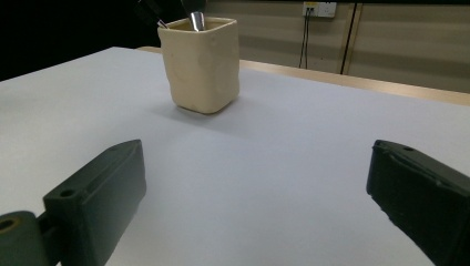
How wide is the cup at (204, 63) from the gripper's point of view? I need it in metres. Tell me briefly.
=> The span of the cup at (204, 63) from edge to edge is 0.094 m.
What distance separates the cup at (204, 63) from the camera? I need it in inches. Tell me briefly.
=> The cup at (204, 63) has a depth from the camera of 11.0 in.
